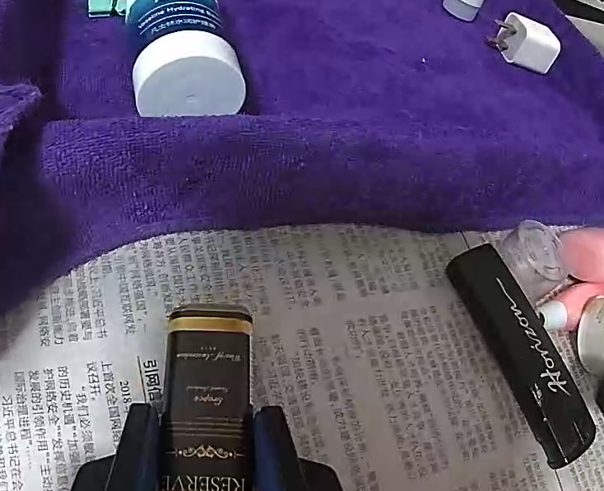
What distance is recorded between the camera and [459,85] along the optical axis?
239 mm

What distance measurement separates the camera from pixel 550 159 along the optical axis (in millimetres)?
172

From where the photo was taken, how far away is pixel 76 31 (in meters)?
0.19

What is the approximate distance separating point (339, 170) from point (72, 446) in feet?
0.35

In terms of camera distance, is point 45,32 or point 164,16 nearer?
point 164,16

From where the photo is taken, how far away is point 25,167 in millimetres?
107

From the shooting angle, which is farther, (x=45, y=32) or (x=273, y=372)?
(x=45, y=32)

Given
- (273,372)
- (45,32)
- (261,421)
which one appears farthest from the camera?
(45,32)

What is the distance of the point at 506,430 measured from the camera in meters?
0.14

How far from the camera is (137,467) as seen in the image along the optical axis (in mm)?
86

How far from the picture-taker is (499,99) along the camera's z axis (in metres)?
0.24

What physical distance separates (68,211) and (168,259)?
3.4 centimetres

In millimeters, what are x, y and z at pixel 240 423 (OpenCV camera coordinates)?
(-14, 42, 114)

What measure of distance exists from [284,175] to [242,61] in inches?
3.21

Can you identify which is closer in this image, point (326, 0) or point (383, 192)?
point (383, 192)

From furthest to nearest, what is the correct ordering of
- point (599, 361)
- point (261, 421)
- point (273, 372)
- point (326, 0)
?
point (326, 0) → point (599, 361) → point (273, 372) → point (261, 421)

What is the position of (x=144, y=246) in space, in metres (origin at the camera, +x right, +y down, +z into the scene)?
(-0.047, 0.000, 0.146)

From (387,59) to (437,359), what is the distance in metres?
0.15

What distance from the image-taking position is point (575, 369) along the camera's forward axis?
16.9cm

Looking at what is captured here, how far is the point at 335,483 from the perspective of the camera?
0.300 feet

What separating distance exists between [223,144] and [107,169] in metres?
0.03

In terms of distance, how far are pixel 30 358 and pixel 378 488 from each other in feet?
0.33

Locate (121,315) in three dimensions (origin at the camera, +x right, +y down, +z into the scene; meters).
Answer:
(-0.049, 0.019, 0.131)
